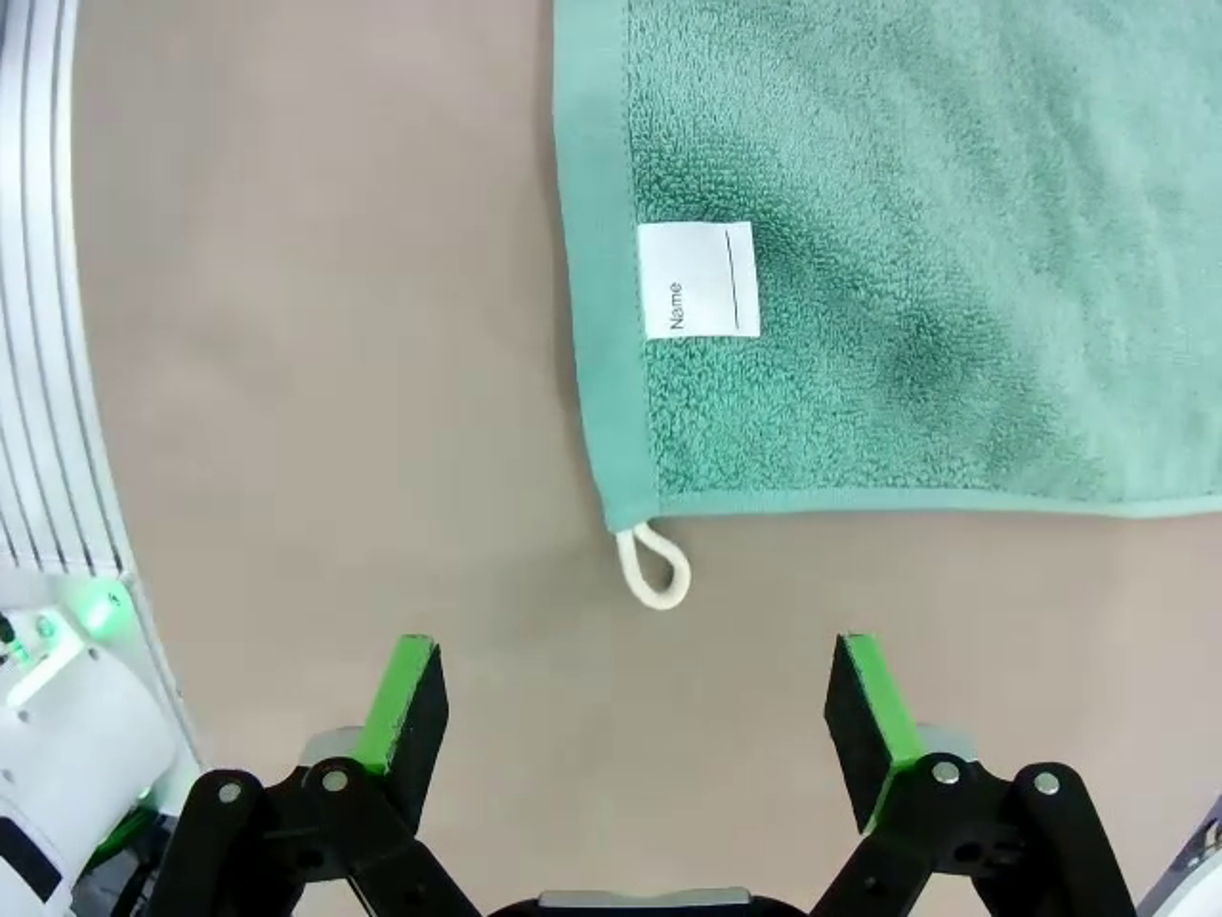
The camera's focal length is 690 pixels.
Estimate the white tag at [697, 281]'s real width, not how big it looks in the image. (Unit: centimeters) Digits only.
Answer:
3.1
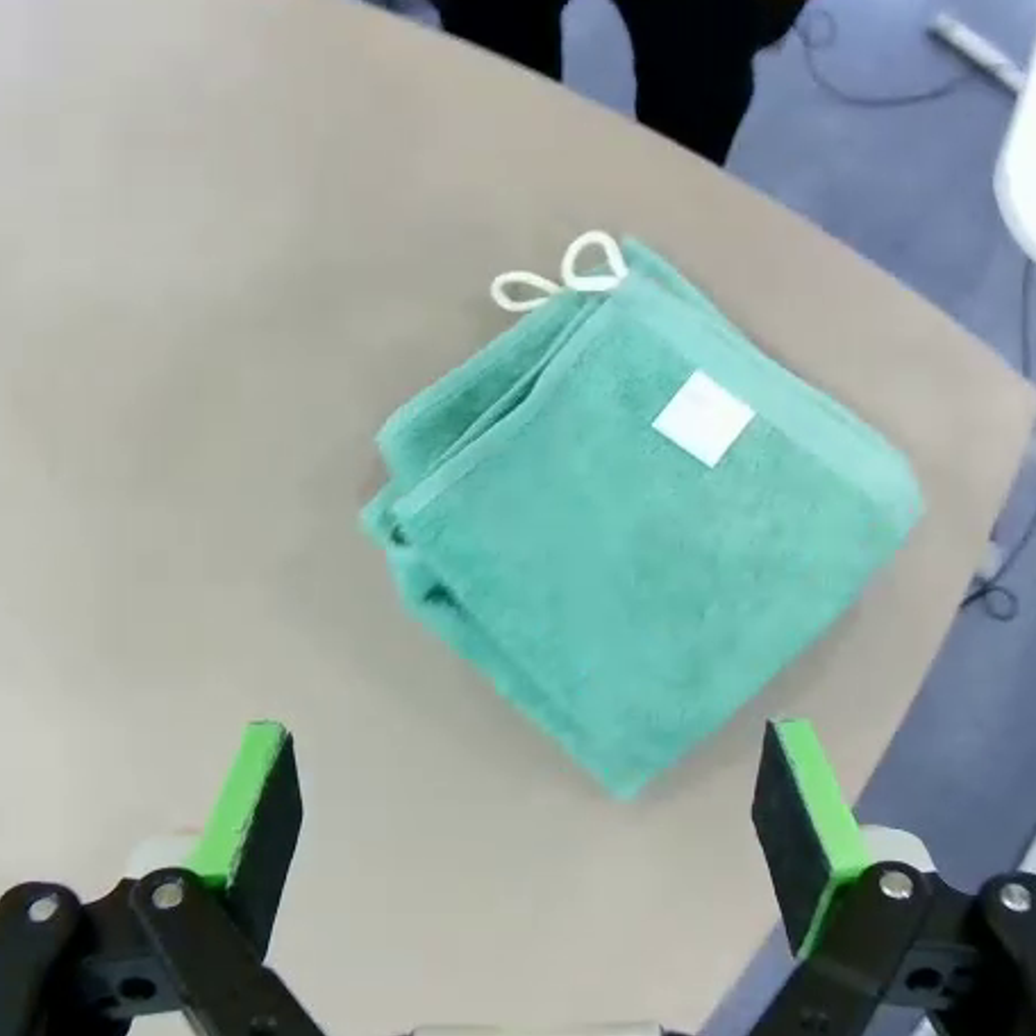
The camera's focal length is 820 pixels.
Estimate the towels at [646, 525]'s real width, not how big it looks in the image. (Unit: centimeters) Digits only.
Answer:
18.8
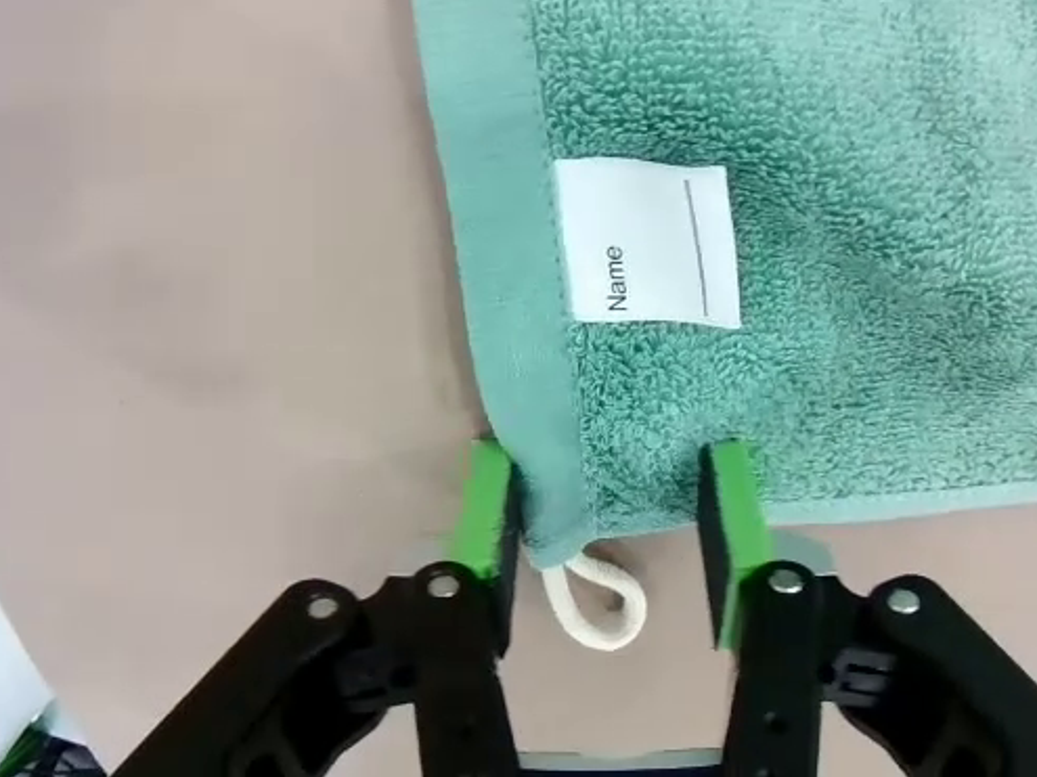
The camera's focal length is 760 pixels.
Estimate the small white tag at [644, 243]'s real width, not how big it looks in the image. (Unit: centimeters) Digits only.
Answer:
2.9
